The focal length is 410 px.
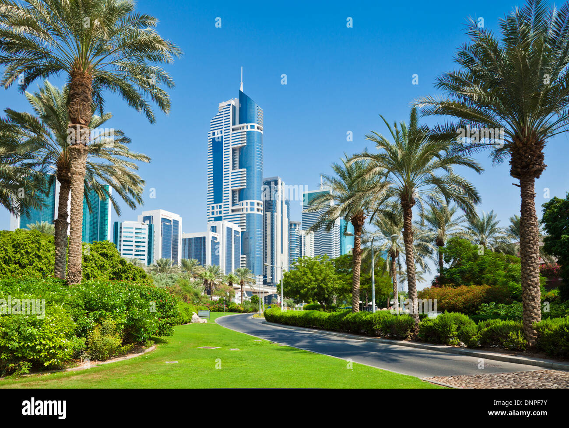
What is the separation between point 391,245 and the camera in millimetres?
44000

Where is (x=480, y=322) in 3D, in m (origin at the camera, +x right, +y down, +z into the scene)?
(8.07, 4.46, 16.72)

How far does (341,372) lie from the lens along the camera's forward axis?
35.6 feet

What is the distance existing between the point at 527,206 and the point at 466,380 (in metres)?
8.12

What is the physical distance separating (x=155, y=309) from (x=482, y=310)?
814 inches

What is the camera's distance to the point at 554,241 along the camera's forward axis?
22469mm

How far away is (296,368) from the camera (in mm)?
11250

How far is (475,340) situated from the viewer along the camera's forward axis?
1622 cm

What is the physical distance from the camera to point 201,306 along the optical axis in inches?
2437

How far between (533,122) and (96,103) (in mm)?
19636

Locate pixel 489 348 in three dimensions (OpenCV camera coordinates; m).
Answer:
(8.08, 5.29, 15.95)

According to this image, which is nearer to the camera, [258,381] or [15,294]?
[258,381]

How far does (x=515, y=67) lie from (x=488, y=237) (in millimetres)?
38772

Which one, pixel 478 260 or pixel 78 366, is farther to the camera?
pixel 478 260

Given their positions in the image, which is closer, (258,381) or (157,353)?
(258,381)

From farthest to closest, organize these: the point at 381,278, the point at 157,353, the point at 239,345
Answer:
the point at 381,278, the point at 239,345, the point at 157,353

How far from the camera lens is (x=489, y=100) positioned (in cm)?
1523

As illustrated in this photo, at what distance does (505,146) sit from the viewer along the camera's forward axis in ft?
51.8

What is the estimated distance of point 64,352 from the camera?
10.4 metres

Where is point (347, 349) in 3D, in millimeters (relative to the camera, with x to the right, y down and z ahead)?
(2723, 5874, 17594)

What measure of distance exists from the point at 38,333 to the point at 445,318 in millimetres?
15475

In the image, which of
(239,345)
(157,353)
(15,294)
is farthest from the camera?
(239,345)

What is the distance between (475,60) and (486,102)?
2208 millimetres
